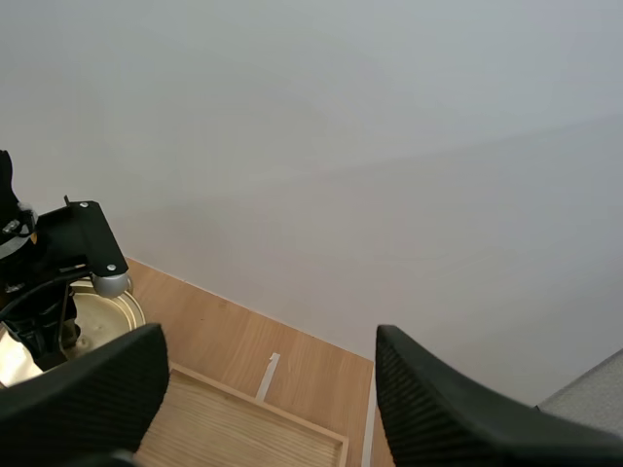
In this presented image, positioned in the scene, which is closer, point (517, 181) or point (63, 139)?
point (517, 181)

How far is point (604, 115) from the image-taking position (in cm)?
34.0

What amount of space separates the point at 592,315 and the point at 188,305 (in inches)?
22.22

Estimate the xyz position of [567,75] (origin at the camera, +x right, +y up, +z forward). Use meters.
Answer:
(0.223, 0.143, 0.329)

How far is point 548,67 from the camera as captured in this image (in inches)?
12.95

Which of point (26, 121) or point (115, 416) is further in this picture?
point (26, 121)

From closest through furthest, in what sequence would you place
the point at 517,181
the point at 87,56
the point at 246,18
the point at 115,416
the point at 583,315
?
1. the point at 115,416
2. the point at 246,18
3. the point at 517,181
4. the point at 87,56
5. the point at 583,315

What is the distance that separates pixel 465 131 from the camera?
0.379 m

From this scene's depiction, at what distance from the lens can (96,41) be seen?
414mm

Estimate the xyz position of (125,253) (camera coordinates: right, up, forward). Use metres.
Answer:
(-0.312, -0.027, 0.621)

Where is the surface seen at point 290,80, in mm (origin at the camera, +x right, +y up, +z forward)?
(-24, 163, 391)

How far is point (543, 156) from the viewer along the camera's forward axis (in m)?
0.374

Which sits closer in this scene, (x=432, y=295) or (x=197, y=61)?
(x=197, y=61)

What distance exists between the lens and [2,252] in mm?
283

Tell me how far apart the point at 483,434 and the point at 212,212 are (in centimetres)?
49.9

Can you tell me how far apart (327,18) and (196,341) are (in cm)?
45.3

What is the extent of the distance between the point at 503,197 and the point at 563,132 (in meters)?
0.084

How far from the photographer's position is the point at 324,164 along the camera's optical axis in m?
0.439

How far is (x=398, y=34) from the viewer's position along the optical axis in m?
0.342

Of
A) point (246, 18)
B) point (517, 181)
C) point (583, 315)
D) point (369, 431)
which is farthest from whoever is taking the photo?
point (369, 431)

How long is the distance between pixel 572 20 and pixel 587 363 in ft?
1.469

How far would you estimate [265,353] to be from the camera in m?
0.574

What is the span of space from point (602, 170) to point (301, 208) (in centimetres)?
32.3
